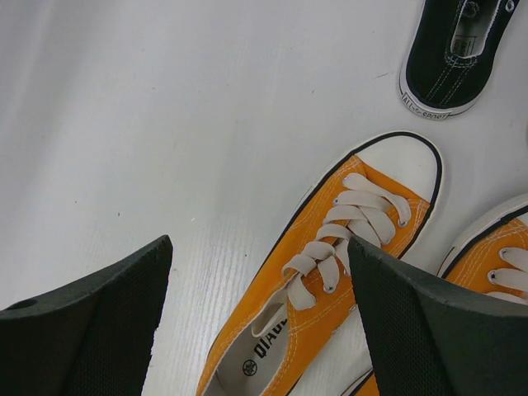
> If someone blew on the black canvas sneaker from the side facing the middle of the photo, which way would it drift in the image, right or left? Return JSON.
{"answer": "right"}
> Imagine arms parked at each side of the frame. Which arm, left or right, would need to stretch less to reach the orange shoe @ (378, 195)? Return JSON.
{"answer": "right"}
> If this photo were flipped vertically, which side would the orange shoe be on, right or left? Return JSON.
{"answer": "right"}
